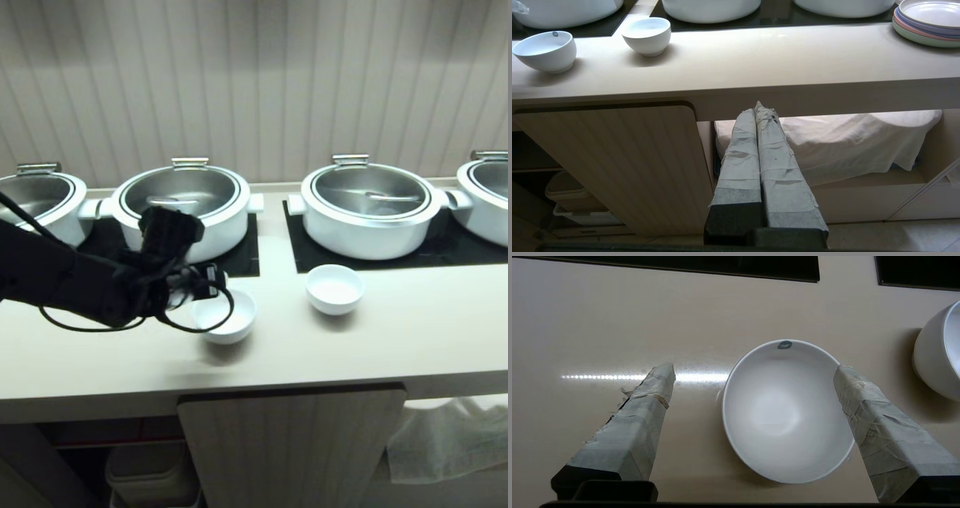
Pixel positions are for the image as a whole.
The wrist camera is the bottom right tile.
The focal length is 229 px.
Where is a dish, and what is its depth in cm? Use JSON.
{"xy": [784, 413], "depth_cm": 23.1}
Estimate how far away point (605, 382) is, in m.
0.22
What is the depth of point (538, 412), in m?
0.21
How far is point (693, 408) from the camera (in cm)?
23.2
